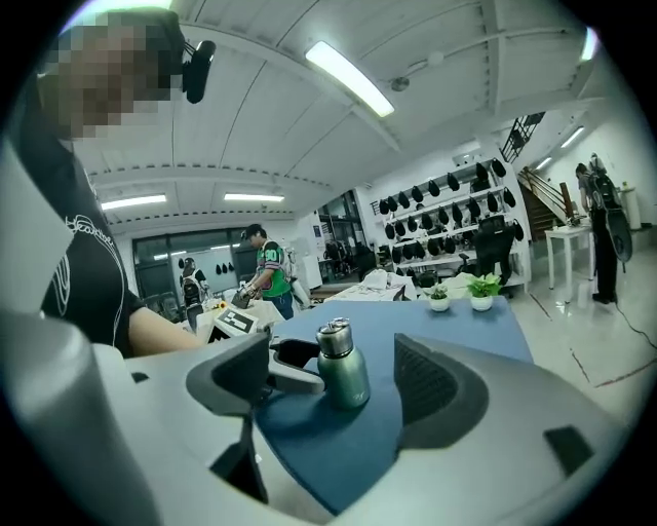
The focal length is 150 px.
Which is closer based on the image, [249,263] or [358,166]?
[358,166]

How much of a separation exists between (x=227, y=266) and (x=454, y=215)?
16.564ft

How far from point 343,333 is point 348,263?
573.4 cm

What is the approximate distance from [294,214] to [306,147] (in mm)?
2994

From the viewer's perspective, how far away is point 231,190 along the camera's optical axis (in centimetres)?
277.5

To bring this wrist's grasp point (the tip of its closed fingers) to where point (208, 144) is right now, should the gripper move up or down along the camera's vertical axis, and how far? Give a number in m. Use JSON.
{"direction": "up", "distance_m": 1.589}

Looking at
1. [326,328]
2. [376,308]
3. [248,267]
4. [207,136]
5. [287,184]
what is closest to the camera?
[326,328]

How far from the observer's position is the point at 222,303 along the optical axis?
120.7 centimetres

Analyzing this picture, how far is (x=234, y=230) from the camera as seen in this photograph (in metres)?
4.10

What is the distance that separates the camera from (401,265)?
2.39 m

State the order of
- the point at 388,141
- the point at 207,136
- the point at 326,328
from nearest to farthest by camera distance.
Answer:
the point at 326,328 < the point at 207,136 < the point at 388,141

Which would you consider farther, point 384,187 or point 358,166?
point 384,187

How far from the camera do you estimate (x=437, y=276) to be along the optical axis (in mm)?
2217

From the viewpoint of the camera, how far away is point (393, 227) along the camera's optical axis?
2.37m

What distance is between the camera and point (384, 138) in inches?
79.04

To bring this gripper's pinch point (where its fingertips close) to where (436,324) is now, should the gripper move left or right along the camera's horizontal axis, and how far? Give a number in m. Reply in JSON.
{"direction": "right", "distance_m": 0.302}

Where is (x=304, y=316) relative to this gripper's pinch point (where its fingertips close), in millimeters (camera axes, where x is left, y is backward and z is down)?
(101, -583, 209)

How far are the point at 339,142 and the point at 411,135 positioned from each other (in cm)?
136.8

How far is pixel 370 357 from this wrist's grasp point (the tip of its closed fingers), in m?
0.29

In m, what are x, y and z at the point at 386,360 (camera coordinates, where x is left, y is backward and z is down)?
(-0.126, -0.285, 0.213)

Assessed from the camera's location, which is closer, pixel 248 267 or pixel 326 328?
pixel 326 328

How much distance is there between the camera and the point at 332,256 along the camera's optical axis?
553.1 centimetres

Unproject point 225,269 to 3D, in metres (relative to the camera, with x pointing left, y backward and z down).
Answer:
(2.805, -3.804, 0.255)

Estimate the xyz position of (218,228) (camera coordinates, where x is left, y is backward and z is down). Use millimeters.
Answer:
(3050, -3756, -888)

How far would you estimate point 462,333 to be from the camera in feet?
0.88

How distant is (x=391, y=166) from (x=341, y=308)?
10.648 feet

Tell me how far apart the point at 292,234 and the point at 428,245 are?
13.142ft
